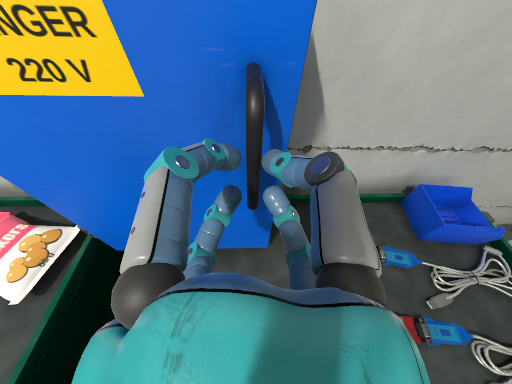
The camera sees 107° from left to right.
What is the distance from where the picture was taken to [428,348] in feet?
0.929

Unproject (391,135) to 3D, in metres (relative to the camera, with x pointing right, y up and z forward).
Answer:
(0.249, 0.104, 0.346)

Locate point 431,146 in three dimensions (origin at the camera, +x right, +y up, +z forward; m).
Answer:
(0.345, 0.089, 0.370)

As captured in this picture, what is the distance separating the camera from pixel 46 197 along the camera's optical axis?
20.2cm

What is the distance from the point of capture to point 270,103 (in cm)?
12.7

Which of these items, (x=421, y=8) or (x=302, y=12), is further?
(x=421, y=8)

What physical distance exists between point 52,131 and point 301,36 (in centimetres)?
18.3

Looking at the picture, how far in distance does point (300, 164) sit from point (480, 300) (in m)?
0.483

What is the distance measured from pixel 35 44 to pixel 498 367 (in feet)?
1.958

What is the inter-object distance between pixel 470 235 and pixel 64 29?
1.943ft

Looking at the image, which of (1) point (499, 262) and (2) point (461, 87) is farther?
(1) point (499, 262)

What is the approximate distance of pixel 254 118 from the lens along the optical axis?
0.309ft

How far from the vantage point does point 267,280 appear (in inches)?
13.17

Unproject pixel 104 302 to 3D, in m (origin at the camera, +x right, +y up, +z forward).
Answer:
(-0.308, -0.224, 0.382)

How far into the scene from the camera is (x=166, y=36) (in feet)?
0.320

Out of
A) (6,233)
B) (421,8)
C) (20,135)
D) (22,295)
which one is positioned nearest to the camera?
(20,135)

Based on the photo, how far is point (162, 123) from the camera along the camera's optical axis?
137mm

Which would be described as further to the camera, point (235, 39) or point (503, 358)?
point (503, 358)

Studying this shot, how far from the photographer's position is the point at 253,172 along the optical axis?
0.124 m

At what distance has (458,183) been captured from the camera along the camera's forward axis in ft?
1.534

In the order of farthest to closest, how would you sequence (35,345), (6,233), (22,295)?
(6,233)
(22,295)
(35,345)

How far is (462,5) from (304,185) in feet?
1.047

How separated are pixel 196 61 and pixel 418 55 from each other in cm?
30.1
